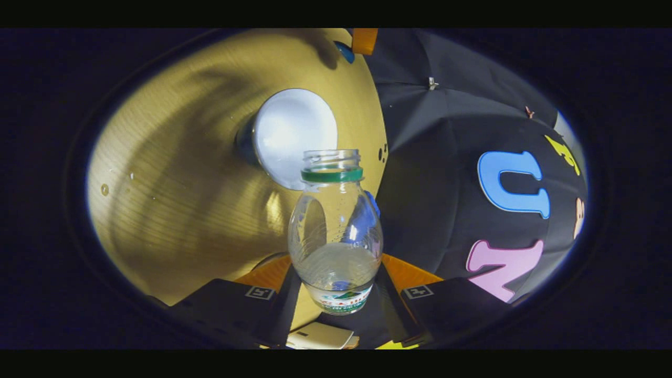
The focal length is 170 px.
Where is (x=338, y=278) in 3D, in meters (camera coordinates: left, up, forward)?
(-0.001, -0.064, 0.098)

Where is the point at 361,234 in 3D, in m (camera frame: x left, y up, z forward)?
(-0.015, -0.028, 0.096)

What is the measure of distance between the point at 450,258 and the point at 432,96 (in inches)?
24.88

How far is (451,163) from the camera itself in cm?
47.4

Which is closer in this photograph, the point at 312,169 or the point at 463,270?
the point at 312,169

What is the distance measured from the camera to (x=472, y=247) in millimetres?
349

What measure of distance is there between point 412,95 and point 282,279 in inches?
27.47

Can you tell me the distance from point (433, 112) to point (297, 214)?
68.6 cm

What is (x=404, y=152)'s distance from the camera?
604 millimetres

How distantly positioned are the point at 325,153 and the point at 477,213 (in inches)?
22.56

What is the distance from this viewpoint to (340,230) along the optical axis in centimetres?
9.3

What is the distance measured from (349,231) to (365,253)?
0.021 metres

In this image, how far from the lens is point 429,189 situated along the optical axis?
1.729ft

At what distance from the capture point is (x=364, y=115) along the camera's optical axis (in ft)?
1.285

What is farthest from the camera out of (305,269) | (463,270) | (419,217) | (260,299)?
(419,217)

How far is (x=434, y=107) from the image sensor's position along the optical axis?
19.19 inches

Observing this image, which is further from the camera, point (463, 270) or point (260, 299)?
point (463, 270)

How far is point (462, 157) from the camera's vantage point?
44.3cm

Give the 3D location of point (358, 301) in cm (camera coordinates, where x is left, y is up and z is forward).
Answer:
(-1.9, -10.9, 11.8)

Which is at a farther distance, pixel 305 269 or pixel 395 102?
pixel 395 102

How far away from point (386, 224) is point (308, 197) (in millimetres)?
509

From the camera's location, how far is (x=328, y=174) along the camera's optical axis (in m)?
0.088

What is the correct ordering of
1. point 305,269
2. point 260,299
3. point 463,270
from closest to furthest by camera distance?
point 260,299, point 305,269, point 463,270
